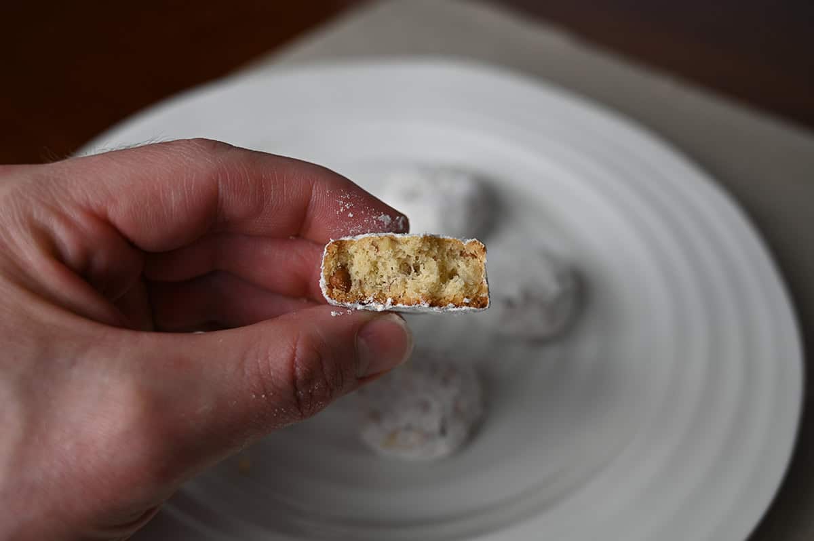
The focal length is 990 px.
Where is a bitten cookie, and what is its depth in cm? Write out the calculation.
Location: (404, 272)
Opposite edges: (321, 269), (484, 276)
Size in pixels = √((484 − 321)² + (276 − 269)²) = 163 px
True size ≈ 4.1 cm
Depth = focal length × true size / size in pixels = 990 × 4.1 / 163 = 24.9 cm
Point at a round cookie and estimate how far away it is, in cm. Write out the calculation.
Location: (420, 409)
Opposite edges: (361, 428), (481, 390)
Size in pixels = √((481 − 361)² + (428 − 390)²) = 126 px
True size ≈ 4.2 cm
Depth = focal length × true size / size in pixels = 990 × 4.2 / 126 = 33.0 cm
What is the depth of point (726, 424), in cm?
31.3
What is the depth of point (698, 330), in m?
0.343
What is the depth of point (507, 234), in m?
0.390
